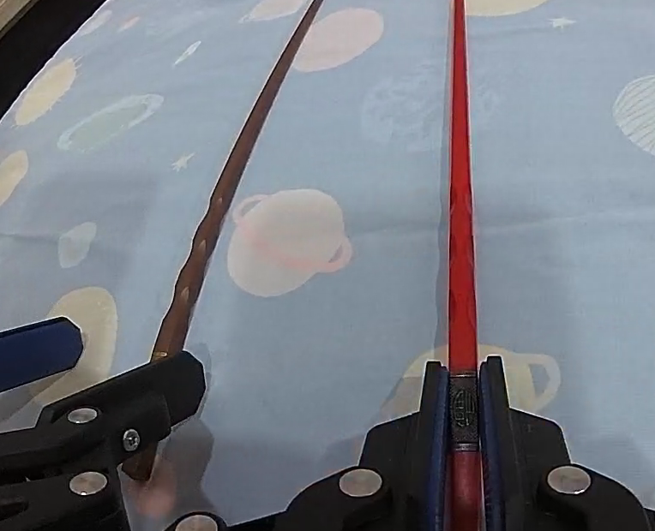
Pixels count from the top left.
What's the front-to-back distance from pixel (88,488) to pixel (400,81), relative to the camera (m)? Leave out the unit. 0.118
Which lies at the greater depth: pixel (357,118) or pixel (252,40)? pixel (252,40)
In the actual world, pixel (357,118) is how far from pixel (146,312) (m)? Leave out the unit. 0.104
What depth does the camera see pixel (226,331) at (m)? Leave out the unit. 0.162
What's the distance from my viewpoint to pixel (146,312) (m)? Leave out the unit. 0.180
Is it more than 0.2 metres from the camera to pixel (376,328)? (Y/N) N
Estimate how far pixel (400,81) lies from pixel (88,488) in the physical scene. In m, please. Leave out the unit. 0.176
